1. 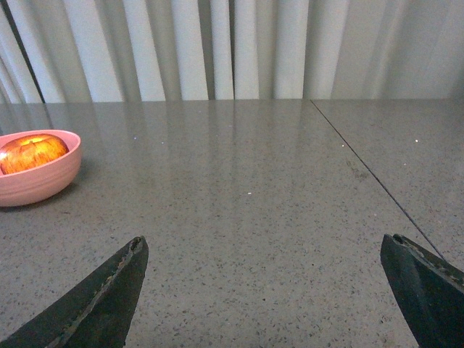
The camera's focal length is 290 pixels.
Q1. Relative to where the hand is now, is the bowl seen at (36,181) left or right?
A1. left

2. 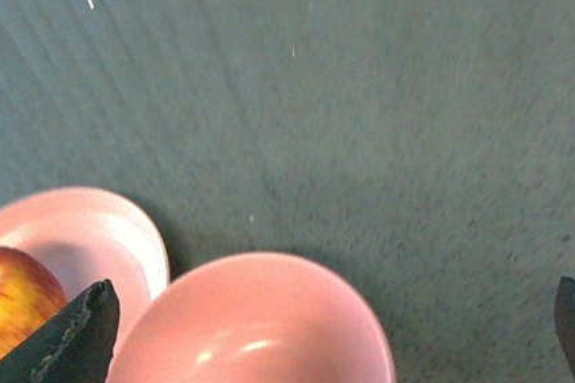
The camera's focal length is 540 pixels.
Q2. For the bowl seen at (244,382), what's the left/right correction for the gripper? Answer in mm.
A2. 26 mm to the left

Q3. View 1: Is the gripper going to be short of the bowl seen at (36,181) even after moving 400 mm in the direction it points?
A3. nope

